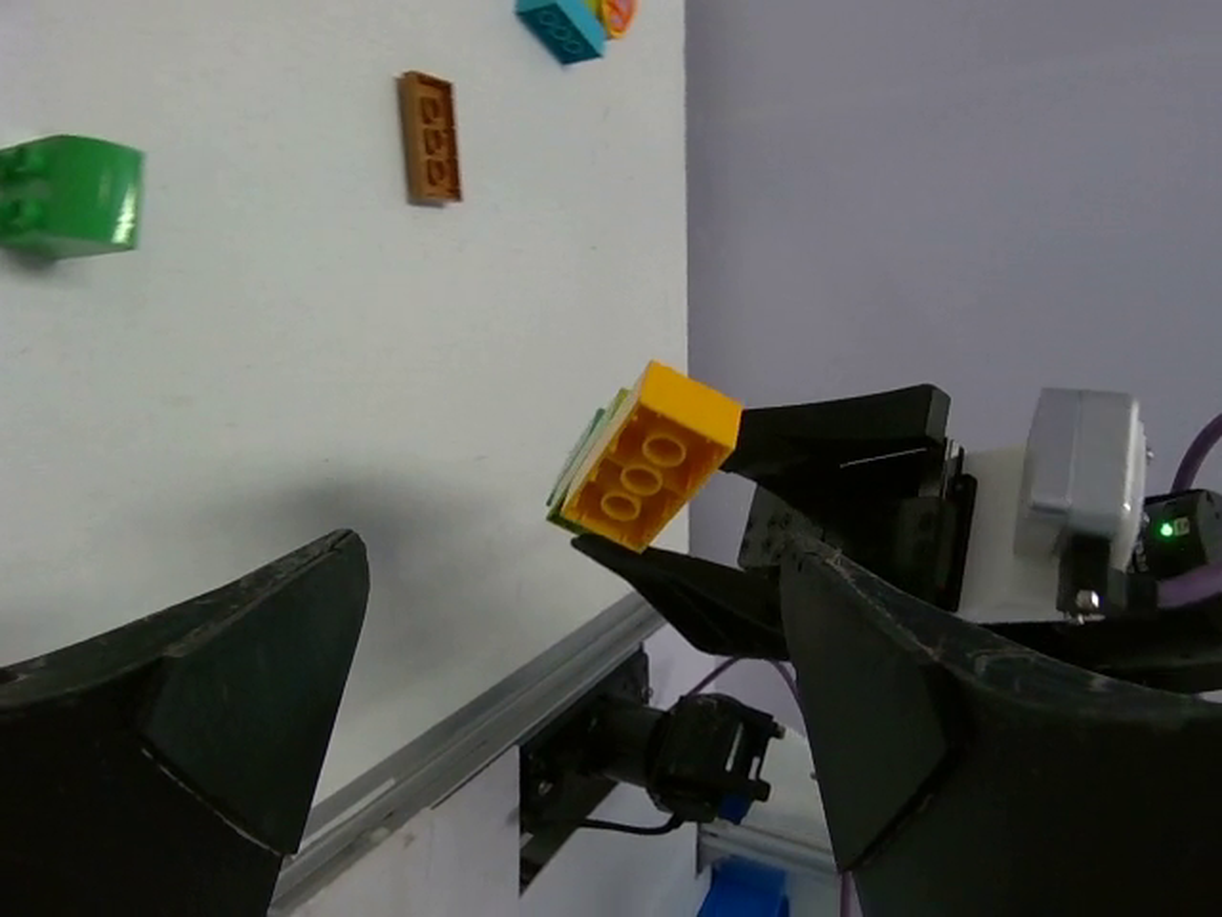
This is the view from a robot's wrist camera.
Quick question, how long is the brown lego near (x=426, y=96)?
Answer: 6.6 centimetres
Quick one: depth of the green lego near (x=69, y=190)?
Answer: 22.8 centimetres
